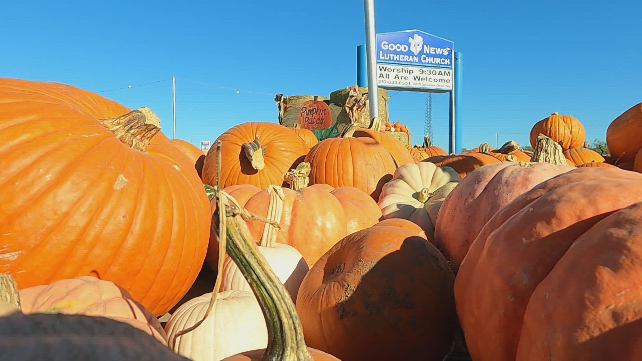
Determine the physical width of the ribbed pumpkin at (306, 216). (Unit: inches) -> 13.9 in
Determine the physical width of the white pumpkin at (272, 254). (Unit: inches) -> 7.1 in
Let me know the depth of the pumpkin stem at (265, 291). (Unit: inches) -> 17.8 in
